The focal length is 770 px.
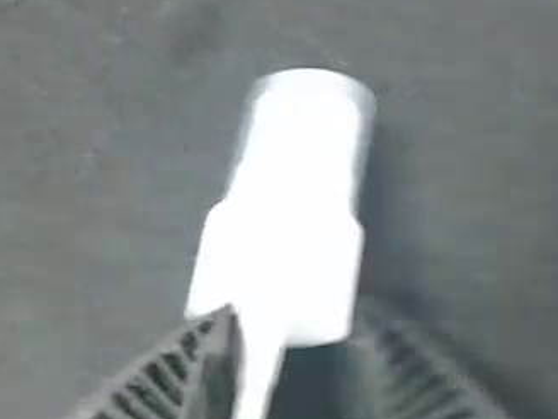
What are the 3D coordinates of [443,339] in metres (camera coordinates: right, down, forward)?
(0.029, 0.023, 0.136)

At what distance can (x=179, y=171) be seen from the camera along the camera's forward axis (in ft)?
0.531

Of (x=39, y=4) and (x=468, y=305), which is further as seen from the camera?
(x=39, y=4)

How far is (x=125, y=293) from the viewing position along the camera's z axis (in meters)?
0.155

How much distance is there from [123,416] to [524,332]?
0.238 feet

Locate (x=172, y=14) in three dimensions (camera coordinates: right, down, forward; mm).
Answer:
(-24, -44, 177)

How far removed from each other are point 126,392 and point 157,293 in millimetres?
52

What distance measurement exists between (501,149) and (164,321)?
7.3cm

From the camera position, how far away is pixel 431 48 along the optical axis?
0.161 metres

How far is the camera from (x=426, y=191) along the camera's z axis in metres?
0.148

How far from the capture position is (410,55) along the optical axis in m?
0.161

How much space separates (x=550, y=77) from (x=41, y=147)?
0.354ft

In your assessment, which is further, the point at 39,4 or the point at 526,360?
the point at 39,4

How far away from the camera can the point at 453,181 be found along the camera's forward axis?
14.8 centimetres

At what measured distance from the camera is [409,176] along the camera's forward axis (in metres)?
0.150

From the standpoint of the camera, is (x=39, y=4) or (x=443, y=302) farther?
(x=39, y=4)

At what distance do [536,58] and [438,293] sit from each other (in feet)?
0.175

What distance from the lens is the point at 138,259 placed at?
0.514 ft

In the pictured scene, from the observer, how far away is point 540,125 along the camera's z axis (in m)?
0.149

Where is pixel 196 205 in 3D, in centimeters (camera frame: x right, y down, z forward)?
(-1.7, -0.1, 15.8)

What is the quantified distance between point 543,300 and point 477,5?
0.065 metres
